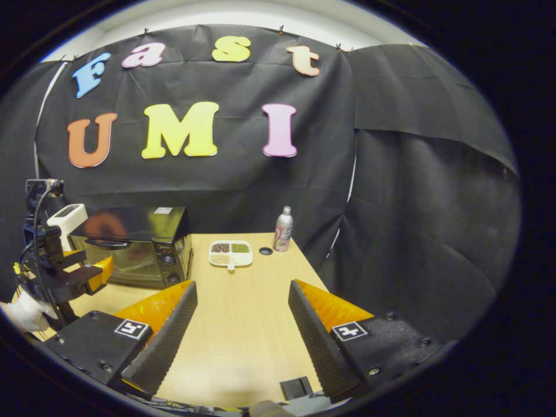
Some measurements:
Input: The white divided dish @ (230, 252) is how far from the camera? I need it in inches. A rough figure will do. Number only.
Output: 25
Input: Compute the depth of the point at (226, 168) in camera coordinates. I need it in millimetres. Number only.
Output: 745
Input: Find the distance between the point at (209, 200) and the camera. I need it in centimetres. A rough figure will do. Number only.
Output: 77
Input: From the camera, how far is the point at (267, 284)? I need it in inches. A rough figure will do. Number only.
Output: 20
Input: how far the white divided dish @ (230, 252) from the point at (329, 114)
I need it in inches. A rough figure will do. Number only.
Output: 34
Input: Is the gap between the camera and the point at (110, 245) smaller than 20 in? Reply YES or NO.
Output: YES
